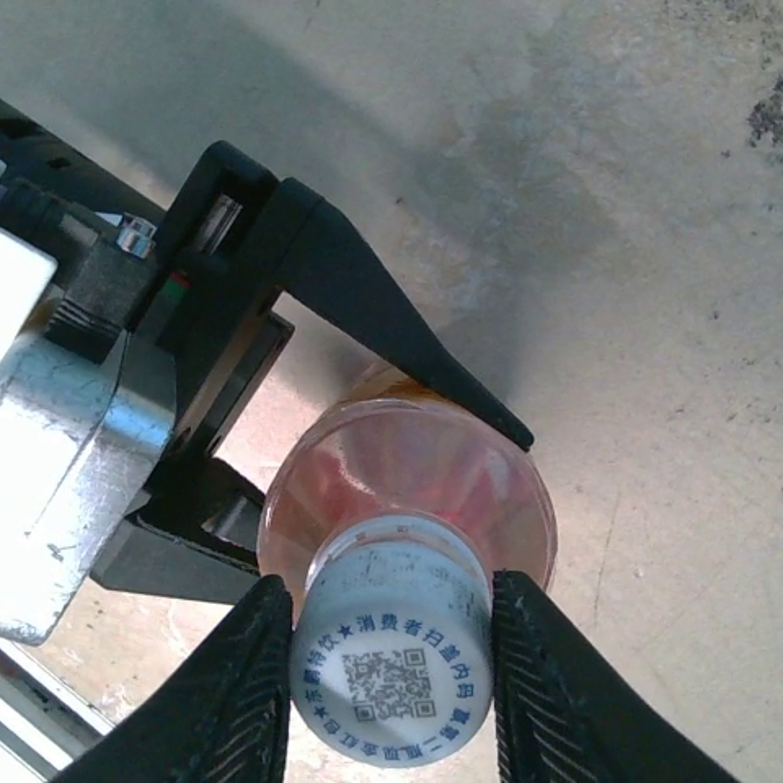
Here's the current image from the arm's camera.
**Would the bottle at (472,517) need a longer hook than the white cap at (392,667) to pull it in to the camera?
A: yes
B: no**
A

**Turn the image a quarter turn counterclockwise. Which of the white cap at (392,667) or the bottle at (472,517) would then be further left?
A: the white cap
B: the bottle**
B

